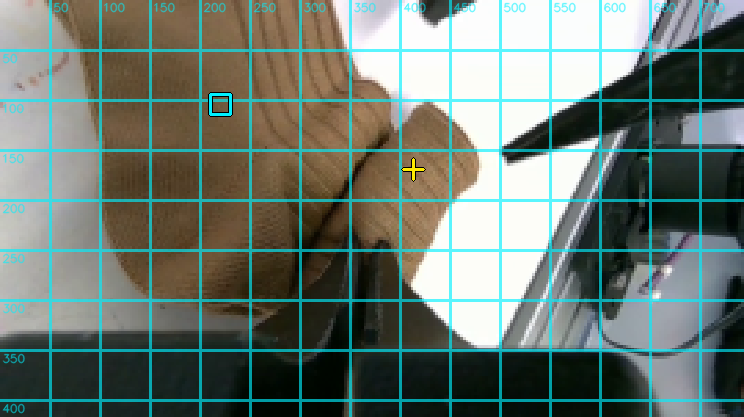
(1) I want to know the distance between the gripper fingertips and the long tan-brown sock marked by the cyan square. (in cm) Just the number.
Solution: 6.1
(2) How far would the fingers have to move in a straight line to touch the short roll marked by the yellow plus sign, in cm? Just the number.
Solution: 2.9
